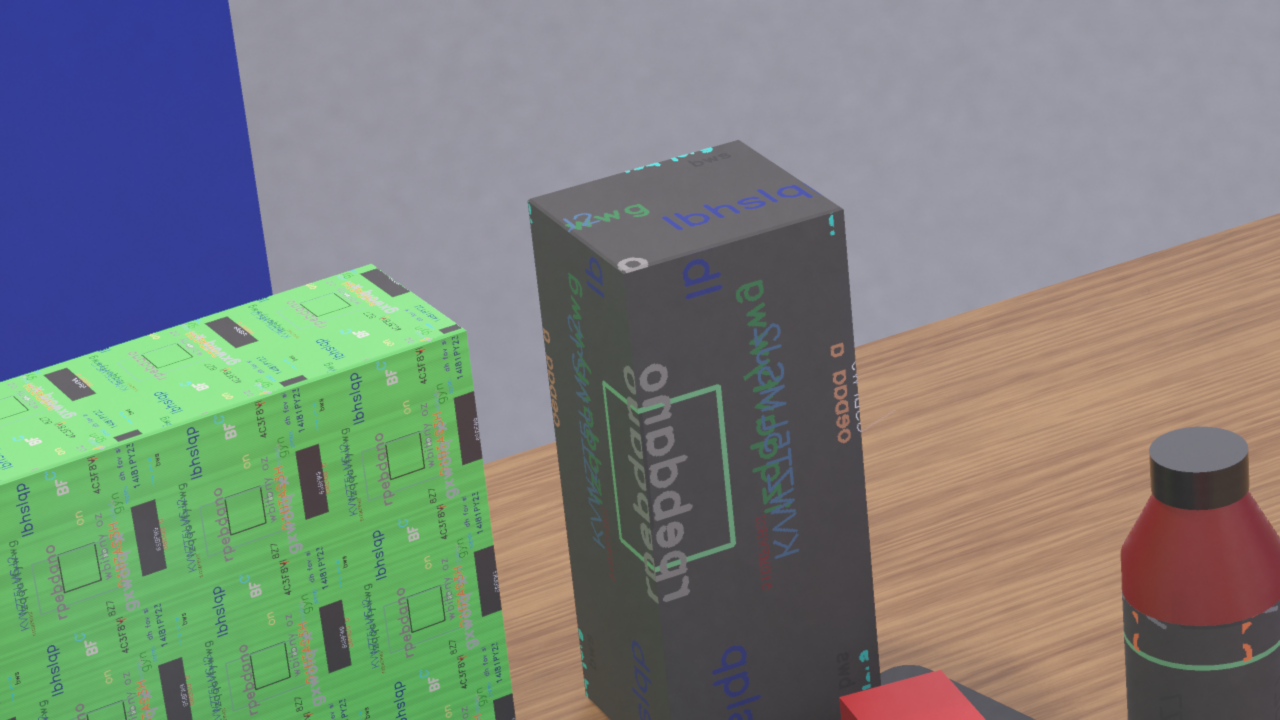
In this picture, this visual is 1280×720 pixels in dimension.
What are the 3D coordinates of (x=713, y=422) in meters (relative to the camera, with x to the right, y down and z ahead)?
(0.023, 0.019, 1.194)

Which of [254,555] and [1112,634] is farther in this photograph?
[1112,634]

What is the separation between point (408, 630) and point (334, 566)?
1.39 inches

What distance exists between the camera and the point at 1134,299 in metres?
1.536

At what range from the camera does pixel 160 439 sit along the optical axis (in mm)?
1062

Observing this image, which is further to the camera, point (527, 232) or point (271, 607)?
point (527, 232)

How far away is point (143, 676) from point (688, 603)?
203mm

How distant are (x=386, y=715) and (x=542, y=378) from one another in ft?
6.422

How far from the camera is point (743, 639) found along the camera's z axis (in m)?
1.230

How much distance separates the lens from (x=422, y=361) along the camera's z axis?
1.097 metres

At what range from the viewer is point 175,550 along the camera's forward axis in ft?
3.532

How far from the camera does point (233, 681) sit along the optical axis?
1101 millimetres

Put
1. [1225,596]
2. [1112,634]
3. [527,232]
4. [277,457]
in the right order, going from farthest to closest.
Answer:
[527,232] → [1112,634] → [1225,596] → [277,457]

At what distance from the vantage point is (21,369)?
2.709m

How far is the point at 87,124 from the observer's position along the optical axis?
8.746 ft

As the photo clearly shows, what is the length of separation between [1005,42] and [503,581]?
2.339 metres

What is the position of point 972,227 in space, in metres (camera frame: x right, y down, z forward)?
(0.284, -0.113, 3.273)
